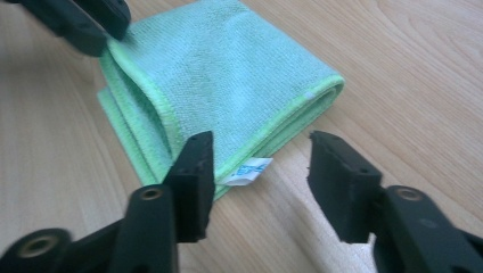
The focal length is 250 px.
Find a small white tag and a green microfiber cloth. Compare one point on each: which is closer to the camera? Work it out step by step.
Small white tag: pixel (248, 171), depth: about 13.1 cm
Green microfiber cloth: pixel (206, 71), depth: about 15.7 cm
Depths: 13.1 < 15.7
Closer: small white tag
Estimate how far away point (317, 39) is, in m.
0.20
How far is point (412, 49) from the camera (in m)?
0.18
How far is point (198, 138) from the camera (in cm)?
9.6
